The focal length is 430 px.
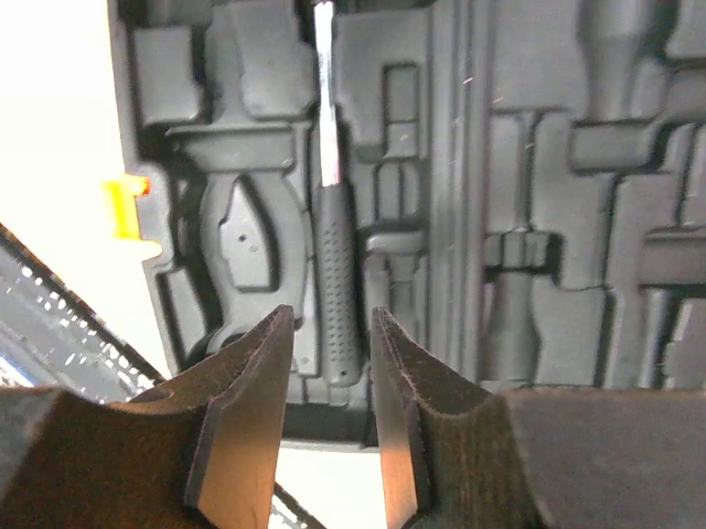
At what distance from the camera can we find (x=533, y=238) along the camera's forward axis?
208mm

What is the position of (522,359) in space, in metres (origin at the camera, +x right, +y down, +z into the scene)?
(0.090, 0.051, 0.223)

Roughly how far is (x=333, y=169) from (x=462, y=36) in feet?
0.254

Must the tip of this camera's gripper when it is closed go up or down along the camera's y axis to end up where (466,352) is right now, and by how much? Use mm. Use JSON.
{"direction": "down", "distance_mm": 24}

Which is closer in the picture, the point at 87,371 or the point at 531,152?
the point at 531,152

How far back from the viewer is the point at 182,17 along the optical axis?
0.624 feet

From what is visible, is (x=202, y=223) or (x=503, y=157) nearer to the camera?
(x=503, y=157)

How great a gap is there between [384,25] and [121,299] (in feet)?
0.681

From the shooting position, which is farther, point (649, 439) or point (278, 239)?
point (278, 239)

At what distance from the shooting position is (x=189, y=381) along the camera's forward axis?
0.083m

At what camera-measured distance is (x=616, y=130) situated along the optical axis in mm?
188

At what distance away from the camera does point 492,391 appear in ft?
0.762

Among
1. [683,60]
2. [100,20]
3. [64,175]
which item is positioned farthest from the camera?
[64,175]

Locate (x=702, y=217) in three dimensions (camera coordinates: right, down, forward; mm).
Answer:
(150, -19, 181)

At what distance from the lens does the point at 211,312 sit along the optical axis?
0.746 feet

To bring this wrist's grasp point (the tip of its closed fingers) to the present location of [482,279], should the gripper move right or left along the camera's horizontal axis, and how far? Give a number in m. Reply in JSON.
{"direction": "right", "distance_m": 0.068}

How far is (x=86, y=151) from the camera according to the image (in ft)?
0.758

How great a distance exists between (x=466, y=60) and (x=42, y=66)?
21.4cm

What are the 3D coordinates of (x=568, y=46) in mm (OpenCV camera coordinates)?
(91, -90, 177)

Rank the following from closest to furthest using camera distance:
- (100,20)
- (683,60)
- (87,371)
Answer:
1. (683,60)
2. (100,20)
3. (87,371)

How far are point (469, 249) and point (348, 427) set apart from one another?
120mm

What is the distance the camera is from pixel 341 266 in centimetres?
20.9

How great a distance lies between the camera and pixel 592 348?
21.1 cm

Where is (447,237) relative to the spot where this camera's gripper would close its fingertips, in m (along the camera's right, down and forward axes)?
(0.050, -0.030, 0.045)

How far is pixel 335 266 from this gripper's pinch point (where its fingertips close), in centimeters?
6.2

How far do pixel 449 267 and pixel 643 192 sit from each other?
0.088 m

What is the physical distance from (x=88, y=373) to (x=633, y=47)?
0.339 metres
